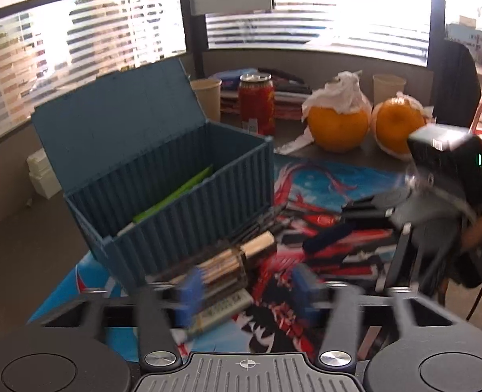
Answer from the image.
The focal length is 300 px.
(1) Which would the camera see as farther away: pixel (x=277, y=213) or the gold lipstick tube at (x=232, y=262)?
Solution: pixel (x=277, y=213)
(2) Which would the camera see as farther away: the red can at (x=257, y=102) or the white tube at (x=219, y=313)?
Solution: red can
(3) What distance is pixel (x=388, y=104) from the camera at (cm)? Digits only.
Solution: 43.7
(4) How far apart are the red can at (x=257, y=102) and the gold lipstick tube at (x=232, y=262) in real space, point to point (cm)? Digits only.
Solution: 32.7
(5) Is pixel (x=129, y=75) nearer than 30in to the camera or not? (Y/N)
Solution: Y
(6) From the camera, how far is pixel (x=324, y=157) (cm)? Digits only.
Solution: 47.9
